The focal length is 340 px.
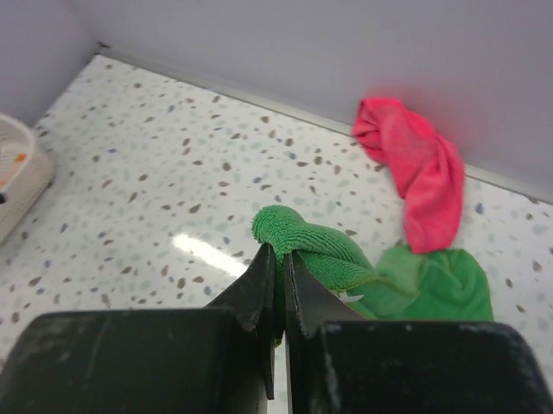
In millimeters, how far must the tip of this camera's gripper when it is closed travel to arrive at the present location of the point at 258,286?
54

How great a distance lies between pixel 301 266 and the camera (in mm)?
114

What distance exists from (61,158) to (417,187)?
72.9 centimetres

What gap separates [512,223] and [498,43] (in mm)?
285

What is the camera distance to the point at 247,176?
64.6cm

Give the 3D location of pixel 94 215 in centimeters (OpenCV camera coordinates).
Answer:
(-37.1, 0.6, 66.4)

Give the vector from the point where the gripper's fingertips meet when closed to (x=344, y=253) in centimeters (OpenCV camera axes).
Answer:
(2.9, 0.1, 0.4)

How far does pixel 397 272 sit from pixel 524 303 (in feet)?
0.612

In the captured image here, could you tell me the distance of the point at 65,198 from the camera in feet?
2.264

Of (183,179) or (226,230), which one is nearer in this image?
(226,230)

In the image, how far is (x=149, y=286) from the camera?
588 mm

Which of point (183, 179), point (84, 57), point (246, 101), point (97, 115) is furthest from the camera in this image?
point (84, 57)

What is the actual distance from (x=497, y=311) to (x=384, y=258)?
17.7cm

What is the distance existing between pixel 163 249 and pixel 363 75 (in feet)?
1.487

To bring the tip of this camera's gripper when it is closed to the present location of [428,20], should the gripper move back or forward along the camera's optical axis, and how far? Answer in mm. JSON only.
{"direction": "forward", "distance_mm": 262}

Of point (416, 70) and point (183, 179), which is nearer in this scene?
point (416, 70)

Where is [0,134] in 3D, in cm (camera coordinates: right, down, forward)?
(-62.4, -17.1, 74.1)

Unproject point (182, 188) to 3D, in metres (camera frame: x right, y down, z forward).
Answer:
(-0.195, -0.046, 0.657)

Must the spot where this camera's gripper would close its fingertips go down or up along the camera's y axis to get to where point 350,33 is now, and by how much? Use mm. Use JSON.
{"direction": "up", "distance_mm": 275}

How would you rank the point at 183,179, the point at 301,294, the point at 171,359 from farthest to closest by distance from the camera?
the point at 183,179 → the point at 301,294 → the point at 171,359

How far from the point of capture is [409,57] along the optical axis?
470mm

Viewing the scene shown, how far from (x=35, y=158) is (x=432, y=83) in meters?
0.718

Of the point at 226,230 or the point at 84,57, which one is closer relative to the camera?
the point at 226,230

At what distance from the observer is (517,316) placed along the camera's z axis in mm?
487

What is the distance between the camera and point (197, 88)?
0.754m

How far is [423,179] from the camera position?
0.545m

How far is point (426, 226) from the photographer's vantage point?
1.791 feet
